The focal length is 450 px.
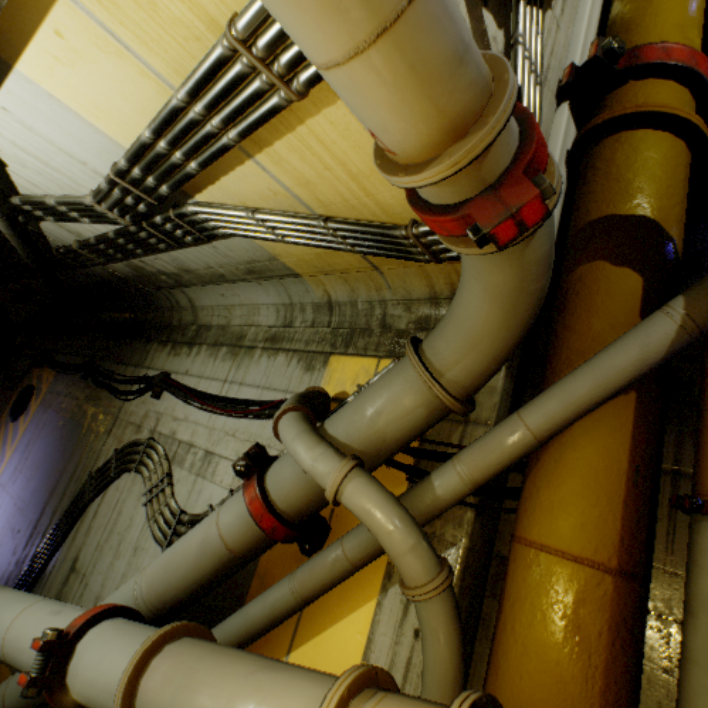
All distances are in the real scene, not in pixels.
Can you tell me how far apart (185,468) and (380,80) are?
5034mm

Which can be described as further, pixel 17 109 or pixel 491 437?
pixel 17 109

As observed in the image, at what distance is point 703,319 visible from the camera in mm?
2335

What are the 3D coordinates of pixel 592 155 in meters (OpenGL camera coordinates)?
(1.85, 1.54, -3.36)

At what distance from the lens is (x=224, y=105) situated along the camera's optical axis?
98.0 inches

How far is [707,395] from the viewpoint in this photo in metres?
2.55

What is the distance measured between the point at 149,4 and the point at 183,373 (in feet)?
16.1

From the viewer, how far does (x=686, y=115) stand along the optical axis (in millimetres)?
2996

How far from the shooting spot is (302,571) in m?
3.33

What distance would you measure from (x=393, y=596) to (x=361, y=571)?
13.1 inches

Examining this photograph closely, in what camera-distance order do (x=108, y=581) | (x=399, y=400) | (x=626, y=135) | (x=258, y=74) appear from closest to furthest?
(x=258, y=74)
(x=399, y=400)
(x=626, y=135)
(x=108, y=581)

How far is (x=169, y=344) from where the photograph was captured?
23.3ft

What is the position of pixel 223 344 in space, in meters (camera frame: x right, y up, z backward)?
(-1.71, 0.15, -6.08)

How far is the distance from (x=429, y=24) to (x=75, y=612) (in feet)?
14.7

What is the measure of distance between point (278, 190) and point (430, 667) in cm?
322

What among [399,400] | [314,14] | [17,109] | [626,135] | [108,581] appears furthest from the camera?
[108,581]

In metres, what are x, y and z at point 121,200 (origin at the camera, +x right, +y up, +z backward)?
(-2.25, 1.50, -4.43)

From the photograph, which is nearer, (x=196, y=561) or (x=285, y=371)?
(x=196, y=561)

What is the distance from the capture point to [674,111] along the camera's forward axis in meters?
3.00

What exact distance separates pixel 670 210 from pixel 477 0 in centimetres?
186

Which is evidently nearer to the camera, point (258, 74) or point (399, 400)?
point (258, 74)

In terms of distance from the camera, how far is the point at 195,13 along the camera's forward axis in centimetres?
211

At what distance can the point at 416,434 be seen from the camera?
3.07 meters
